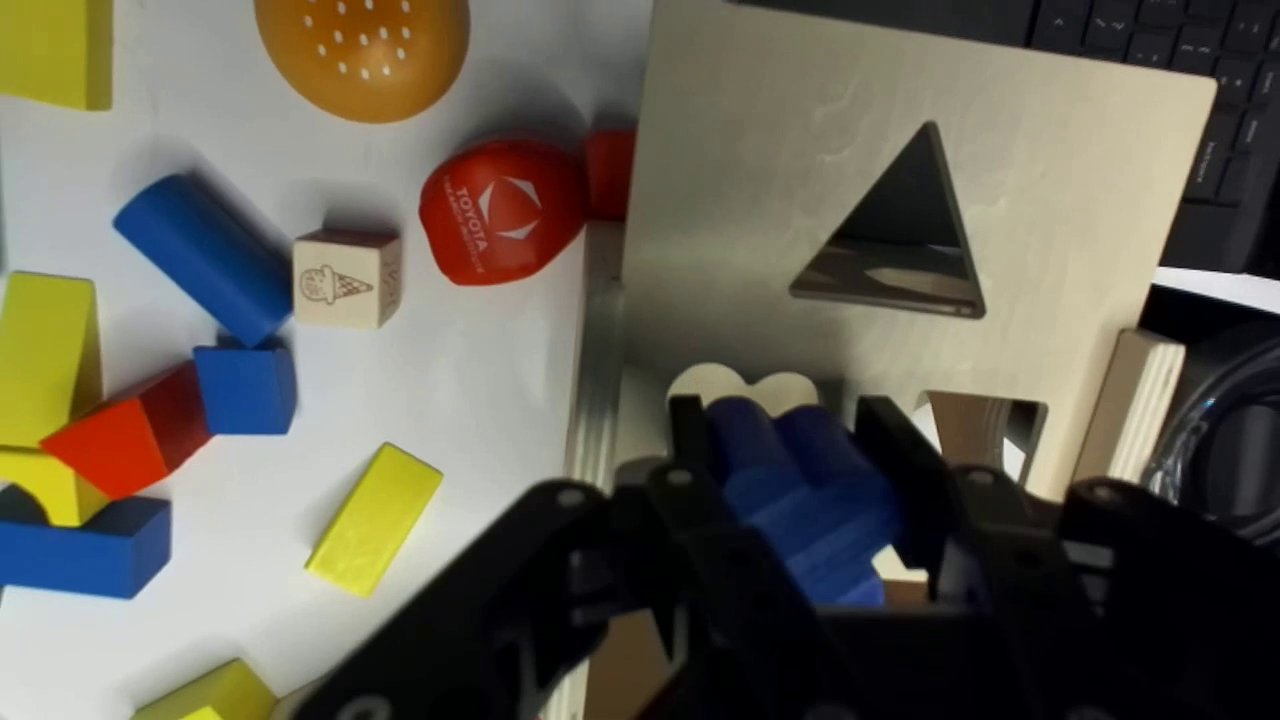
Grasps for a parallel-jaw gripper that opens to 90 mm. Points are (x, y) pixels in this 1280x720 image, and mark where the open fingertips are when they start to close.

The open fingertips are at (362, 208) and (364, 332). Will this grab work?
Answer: Yes

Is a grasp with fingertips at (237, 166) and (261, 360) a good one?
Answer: No

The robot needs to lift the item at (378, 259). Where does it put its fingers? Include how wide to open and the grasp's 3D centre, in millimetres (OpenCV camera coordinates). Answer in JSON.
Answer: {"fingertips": [[284, 265], [428, 278]], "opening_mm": 52, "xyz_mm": [-109, -34, 276]}

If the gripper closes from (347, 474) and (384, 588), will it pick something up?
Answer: No

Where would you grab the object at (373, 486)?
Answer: [[319, 489], [429, 547]]

